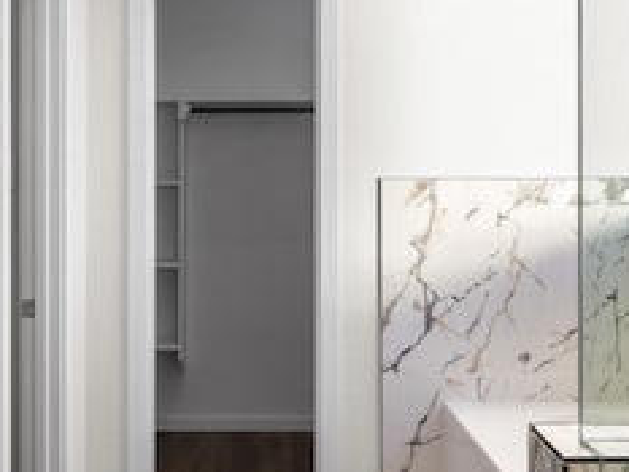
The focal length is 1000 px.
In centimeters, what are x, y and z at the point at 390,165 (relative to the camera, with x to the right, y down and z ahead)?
(26, -25, 353)

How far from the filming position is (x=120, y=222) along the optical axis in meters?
3.45

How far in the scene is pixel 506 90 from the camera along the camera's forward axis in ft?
11.6

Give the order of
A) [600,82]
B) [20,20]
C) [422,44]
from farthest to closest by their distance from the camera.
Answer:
[422,44] > [20,20] > [600,82]

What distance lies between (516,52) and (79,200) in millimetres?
1597

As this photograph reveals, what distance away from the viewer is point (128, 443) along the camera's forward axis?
11.4 feet

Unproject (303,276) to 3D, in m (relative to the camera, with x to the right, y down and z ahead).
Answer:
(-0.06, 0.20, 5.16)

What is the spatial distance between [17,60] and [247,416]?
275 centimetres

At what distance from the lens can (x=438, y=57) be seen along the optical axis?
138 inches

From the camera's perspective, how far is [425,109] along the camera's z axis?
3523 mm

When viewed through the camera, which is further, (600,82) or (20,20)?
(20,20)

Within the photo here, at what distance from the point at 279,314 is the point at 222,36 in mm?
1449

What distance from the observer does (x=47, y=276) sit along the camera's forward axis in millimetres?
2977

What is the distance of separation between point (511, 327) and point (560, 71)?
0.91 meters

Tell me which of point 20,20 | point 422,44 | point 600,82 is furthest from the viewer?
point 422,44

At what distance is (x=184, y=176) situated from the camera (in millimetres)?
5039

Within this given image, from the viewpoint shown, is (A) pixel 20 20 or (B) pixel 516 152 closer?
(A) pixel 20 20

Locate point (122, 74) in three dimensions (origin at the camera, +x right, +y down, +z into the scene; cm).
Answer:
(-67, -57, 341)

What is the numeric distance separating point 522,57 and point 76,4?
1.54 meters

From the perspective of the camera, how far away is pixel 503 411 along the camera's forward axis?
345 cm

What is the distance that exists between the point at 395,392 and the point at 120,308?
1003 mm

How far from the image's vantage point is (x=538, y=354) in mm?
3577
